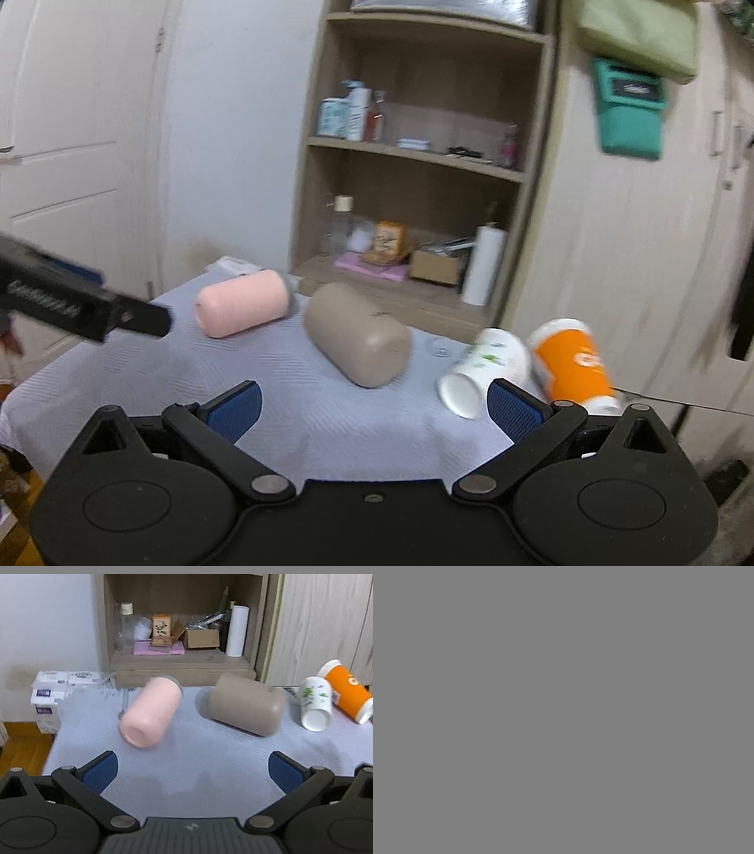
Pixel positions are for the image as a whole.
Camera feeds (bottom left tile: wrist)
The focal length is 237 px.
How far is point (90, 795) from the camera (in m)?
0.072
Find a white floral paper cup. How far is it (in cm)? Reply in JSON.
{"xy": [316, 703], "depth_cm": 34.7}
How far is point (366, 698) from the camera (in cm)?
36.7
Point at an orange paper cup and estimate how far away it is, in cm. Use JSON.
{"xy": [349, 692], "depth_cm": 39.3}
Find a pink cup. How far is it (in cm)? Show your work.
Location: (151, 712)
Edges: (133, 701), (170, 722)
Size in pixels = √((170 - 133)² + (722 - 701)²) = 43 px
Physical size ≈ 5.9 cm
Distance = focal length × physical size / size in pixels = 237 × 5.9 / 43 = 32.5 cm
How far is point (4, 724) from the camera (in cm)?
114.8
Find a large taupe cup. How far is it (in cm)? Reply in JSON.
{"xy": [243, 708], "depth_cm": 32.5}
